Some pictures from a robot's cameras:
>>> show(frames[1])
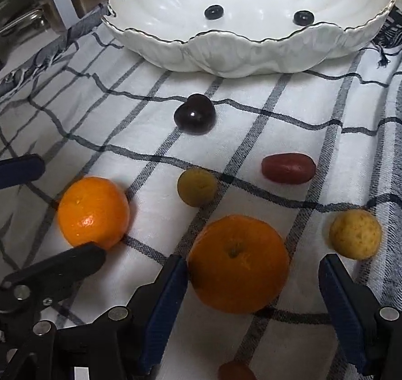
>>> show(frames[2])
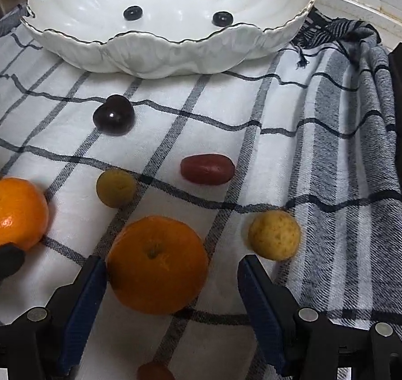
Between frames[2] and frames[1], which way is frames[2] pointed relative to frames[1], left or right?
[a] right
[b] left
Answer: [a]
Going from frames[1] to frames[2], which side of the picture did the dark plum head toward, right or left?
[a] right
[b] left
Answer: [b]
